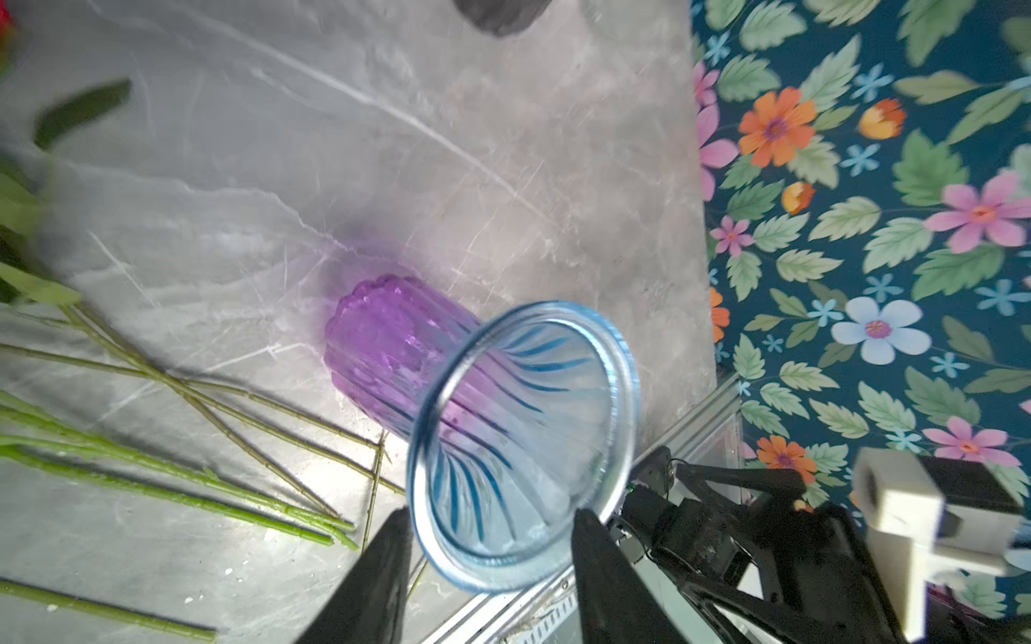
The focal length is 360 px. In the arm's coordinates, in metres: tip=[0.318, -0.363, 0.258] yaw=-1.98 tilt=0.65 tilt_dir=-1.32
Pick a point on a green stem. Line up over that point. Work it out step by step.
Green stem: pixel (87, 607)
Going straight down, the gripper lands at: (446, 484)
Offset right in the image ≈ -0.159 m
Offset up in the image ≈ -0.134 m
Image right, in the arm's axes = (cos(yaw), sin(yaw)) = (cos(-1.98), sin(-1.98)) = (-0.398, -0.917)
Image up, in the arm's axes = (-sin(yaw), cos(yaw)) = (0.917, -0.398)
Move = offset right × image right + offset up × image up = -0.159 × (-0.398, -0.917) + (-0.134) × (0.917, -0.398) = (-0.060, 0.199) m
Goal = tip + move = (0.318, -0.363) + (-0.060, 0.199) = (0.258, -0.164) m
Distance to move = √((-0.060)² + 0.199²) = 0.208 m
Lined up before the move (within 0.02 m)? 0.208 ≥ 0.02, so no
